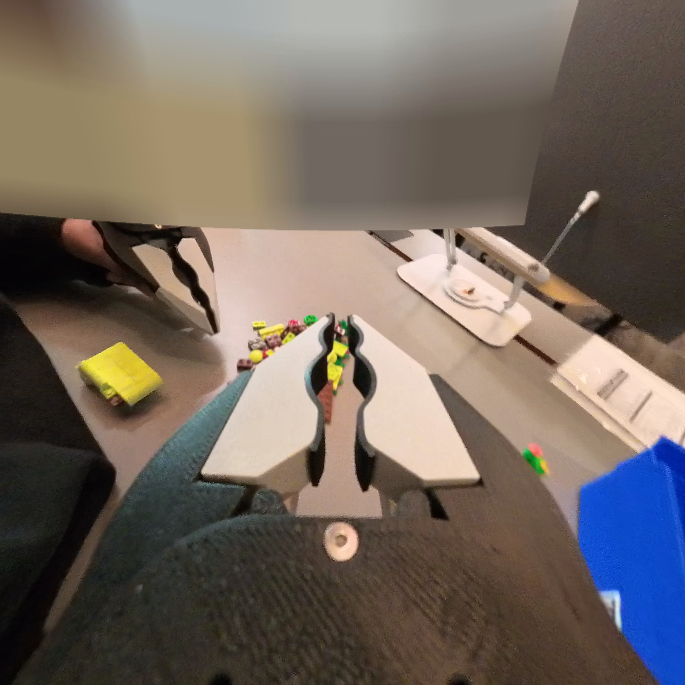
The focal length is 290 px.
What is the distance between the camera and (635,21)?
0.873 ft

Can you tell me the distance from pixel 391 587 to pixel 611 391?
56.3 cm

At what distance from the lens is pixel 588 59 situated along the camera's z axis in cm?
29.4

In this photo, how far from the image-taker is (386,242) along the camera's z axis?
23.79 inches

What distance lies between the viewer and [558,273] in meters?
0.333

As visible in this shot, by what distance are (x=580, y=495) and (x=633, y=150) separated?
0.361 m

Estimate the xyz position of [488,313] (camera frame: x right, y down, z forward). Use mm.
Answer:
(255, -51, 501)

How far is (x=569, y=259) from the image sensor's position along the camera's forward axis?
12.84 inches

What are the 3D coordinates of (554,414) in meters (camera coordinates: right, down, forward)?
(0.281, 0.096, 0.380)

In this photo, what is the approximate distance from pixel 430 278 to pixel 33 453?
540mm

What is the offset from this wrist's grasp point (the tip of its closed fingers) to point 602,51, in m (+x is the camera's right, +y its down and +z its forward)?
(0.258, -0.275, 0.133)

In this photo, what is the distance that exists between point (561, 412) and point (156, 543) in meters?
0.471

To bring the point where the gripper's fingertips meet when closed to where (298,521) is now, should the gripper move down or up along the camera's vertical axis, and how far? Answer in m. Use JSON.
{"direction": "down", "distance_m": 0.048}

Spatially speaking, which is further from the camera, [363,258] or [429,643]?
[363,258]

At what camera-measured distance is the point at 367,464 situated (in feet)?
0.240

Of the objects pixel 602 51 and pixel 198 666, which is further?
pixel 602 51

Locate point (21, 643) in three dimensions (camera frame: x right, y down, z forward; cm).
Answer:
(-18.2, 17.1, 16.3)

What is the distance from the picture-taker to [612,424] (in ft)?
1.290

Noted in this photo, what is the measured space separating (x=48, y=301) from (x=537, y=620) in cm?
46.5

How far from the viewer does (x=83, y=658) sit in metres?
0.038

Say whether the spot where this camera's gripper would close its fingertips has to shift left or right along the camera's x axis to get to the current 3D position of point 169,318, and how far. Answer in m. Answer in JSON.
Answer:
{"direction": "left", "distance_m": 0.208}

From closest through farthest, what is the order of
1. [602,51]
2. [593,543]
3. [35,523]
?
[35,523] < [593,543] < [602,51]

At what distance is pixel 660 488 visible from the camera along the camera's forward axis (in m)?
0.223

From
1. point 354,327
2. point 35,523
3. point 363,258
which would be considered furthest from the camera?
point 363,258

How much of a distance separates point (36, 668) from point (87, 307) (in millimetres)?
393

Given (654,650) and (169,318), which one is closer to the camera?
(654,650)

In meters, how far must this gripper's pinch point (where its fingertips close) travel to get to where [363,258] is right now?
0.414
